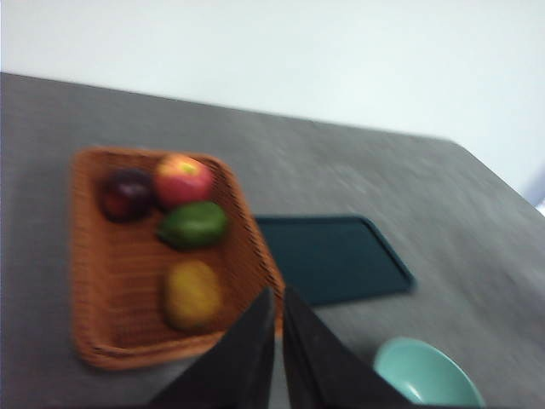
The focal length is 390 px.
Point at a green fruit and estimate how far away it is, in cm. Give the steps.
Location: (194, 223)
Edges: (157, 233), (227, 219)
Size in the image = sqrt((227 - 157)^2 + (233 - 219)^2) = 71 px
Physical size ≈ 8.2 cm
Depth = focal length * physical size / size in the image = 390 * 8.2 / 71 = 45.0 cm
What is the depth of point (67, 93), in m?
0.664
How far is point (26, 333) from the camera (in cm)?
34.3
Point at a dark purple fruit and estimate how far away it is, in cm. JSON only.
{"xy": [126, 194], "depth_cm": 43.8}
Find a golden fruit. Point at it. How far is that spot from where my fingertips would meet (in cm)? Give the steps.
Where the fingertips would meet: pixel (281, 298), depth ≈ 12.3 cm
Golden fruit: pixel (193, 294), depth ≈ 36.9 cm
Forward = object depth - fingertip depth = 36.9 - 12.3 = 24.6 cm
Right of the fingertips ≈ -8.2 cm
Down from the fingertips ≈ 5.6 cm
Total distance = sqrt(forward^2 + right^2 + down^2) = sqrt(24.6^2 + (-8.2)^2 + 5.6^2) = 26.5 cm
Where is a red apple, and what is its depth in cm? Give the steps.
Location: (183, 179)
Edges: (154, 184), (211, 171)
Size in the image = sqrt((211 - 154)^2 + (184 - 171)^2) = 58 px
Physical size ≈ 7.2 cm
Depth = focal length * physical size / size in the image = 390 * 7.2 / 58 = 48.4 cm
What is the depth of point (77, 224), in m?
0.379
